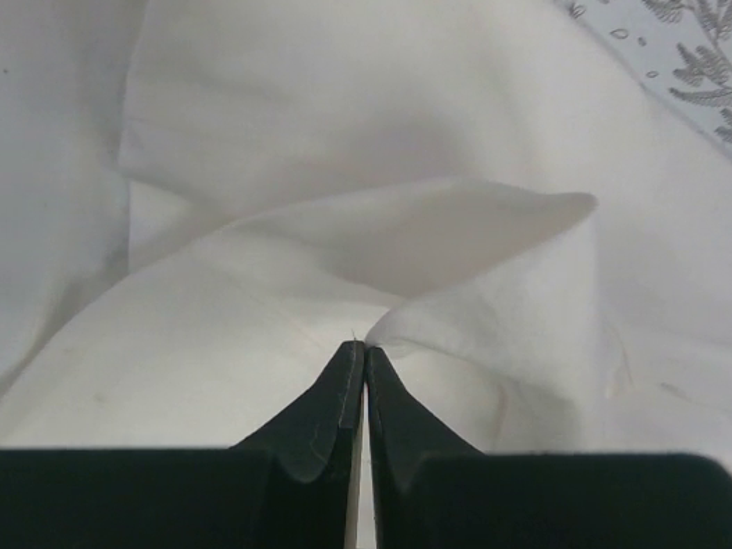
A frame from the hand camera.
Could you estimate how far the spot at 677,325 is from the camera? 24.7 cm
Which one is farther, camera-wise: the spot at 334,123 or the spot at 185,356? the spot at 185,356
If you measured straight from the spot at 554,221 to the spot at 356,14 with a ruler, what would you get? 9.5 cm
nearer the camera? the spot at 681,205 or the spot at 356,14 the spot at 356,14
